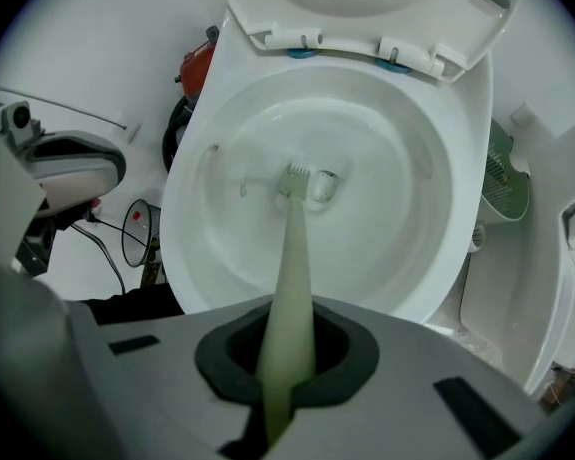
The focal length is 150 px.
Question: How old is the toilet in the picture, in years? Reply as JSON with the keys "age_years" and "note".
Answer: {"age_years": null, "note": "The photo can't show how old the toilet is."}

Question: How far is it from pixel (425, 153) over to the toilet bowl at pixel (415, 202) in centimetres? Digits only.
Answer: 6.7

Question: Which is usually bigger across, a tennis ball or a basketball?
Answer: A basketball

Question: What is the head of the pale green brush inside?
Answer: The white toilet bowl

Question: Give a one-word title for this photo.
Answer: Cleaning

